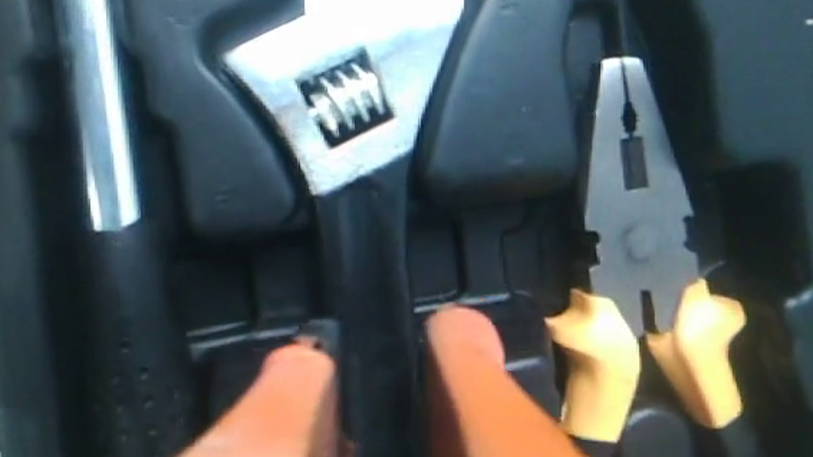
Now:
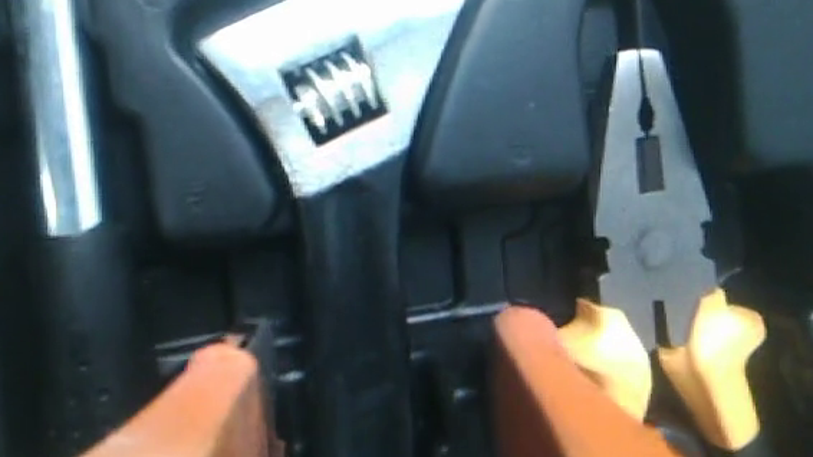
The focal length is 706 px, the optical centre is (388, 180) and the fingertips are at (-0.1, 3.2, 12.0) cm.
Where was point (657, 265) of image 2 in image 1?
[643, 257]
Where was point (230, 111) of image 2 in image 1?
[253, 117]
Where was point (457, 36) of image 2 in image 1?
[454, 48]
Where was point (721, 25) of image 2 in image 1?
[695, 34]
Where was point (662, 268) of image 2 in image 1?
[649, 260]
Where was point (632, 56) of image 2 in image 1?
[615, 64]
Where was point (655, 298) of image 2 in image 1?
[642, 288]
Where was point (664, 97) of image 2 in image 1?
[645, 101]
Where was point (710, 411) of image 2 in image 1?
[694, 392]
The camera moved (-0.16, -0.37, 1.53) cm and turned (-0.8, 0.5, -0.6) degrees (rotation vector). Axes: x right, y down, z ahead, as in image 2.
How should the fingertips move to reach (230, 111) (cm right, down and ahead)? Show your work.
Match in image 1: (253, 117)
Lens distortion: small, but the shift is too small to rely on once the turn is undone
Depth by eye: about 11.4 cm
Right of the camera = (x - centre x) * depth / focal length = (230 - 388) * 11.4 / 706 = -2.6 cm
Down from the camera = (y - centre y) * depth / focal length = (111 - 180) * 11.4 / 706 = -1.1 cm
From the fingertips = (right, down, depth) - fingertips = (-2.6, -1.1, 11.4) - (-0.1, 3.2, 12.0) = (-2.5, -4.3, -0.6) cm
If I closed now, would that point be between the fingertips? no
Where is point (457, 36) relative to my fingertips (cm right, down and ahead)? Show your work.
Match in image 1: (454, 48)
Lens distortion: small
With the camera's turn undone = (454, 48) rotated by (0.8, -0.5, 0.6) degrees = (449, 39)
Parallax in x = 449 - 457 = -8 px, too small to triangulate
Depth by eye: about 11.7 cm
Right of the camera = (x - centre x) * depth / focal length = (457 - 388) * 11.7 / 706 = 1.1 cm
Down from the camera = (y - centre y) * depth / focal length = (36 - 180) * 11.7 / 706 = -2.4 cm
From the fingertips = (right, down, depth) - fingertips = (1.1, -2.4, 11.7) - (-0.1, 3.2, 12.0) = (1.2, -5.6, -0.3) cm
If I closed now, would that point be between the fingertips? no
